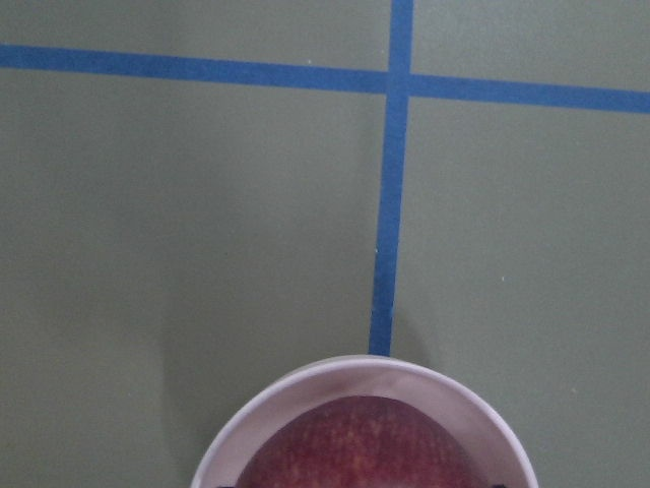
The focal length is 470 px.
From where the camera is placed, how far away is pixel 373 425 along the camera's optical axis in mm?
158

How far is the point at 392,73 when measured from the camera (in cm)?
20.5

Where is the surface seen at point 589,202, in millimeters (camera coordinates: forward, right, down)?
(210, 118, -19)

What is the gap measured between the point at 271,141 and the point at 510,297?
126 mm

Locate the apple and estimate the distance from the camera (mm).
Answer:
[355,447], 150 mm

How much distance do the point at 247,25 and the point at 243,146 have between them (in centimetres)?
5.1

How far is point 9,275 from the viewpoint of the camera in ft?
0.662

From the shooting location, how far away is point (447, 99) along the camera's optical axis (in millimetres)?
206

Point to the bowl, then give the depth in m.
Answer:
(306, 390), 0.175 m

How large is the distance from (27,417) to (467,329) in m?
0.197

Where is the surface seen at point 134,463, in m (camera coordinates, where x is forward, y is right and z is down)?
(0.206, -0.084, 0.095)

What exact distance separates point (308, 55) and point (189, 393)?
0.156 meters

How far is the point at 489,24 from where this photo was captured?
20.5 cm

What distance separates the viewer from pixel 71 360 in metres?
0.204

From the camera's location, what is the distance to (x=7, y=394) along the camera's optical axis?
204 mm

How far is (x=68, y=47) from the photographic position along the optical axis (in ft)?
0.653
